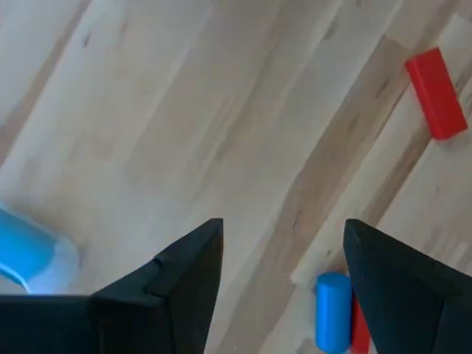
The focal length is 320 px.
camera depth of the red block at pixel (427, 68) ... 26.4 centimetres
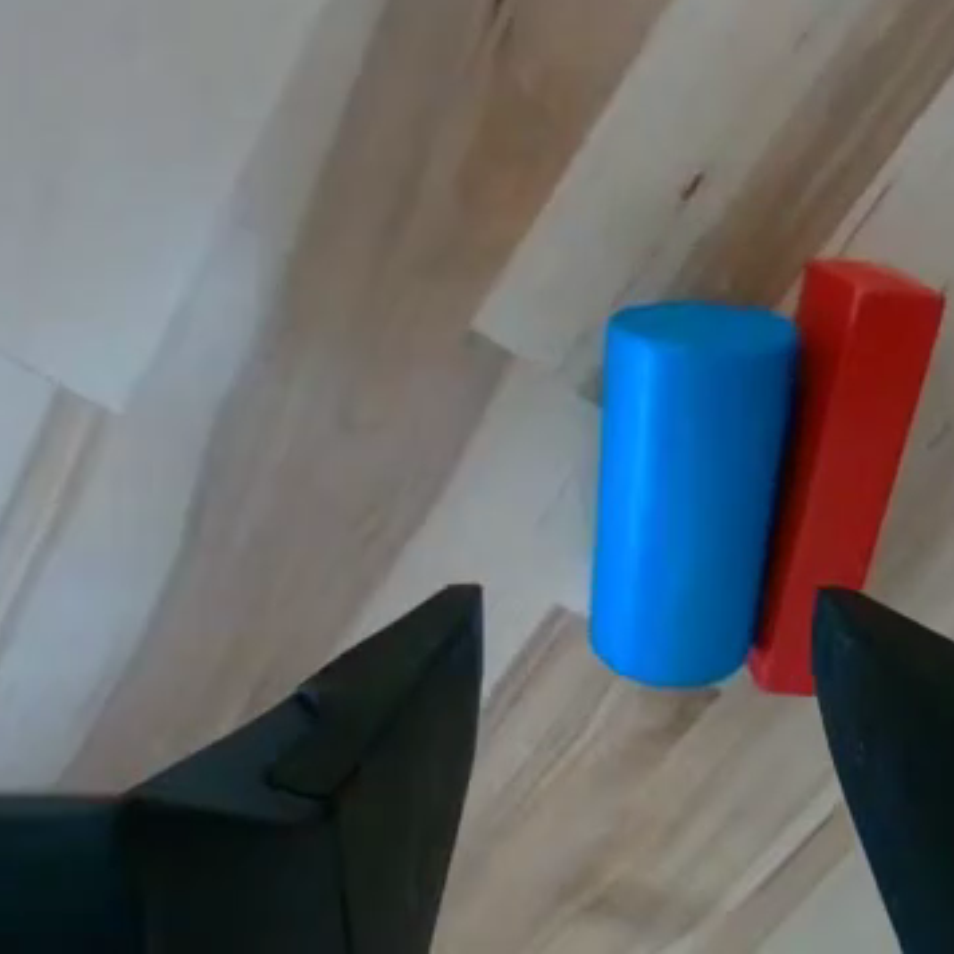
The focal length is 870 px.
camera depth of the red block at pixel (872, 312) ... 13.0 centimetres
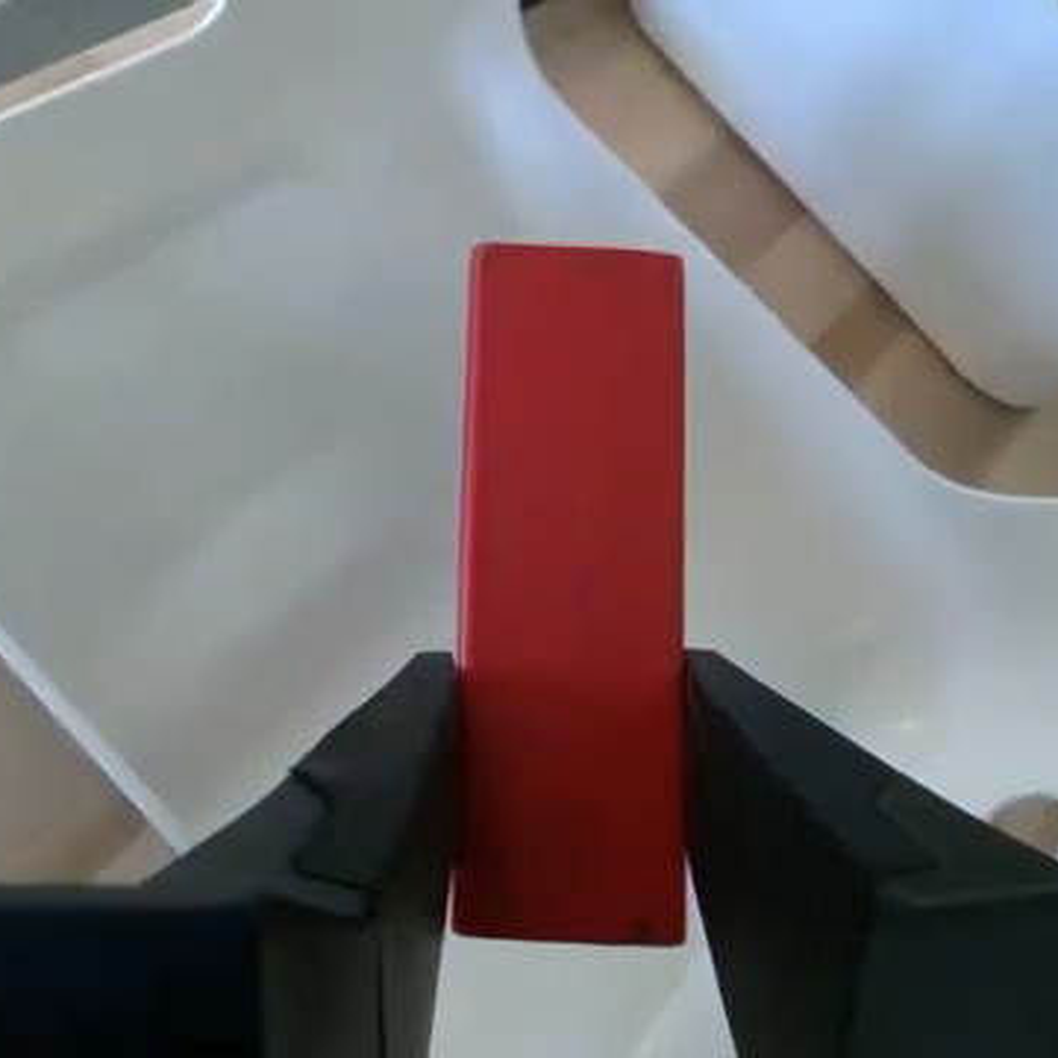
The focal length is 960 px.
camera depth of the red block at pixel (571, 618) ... 9.9 centimetres
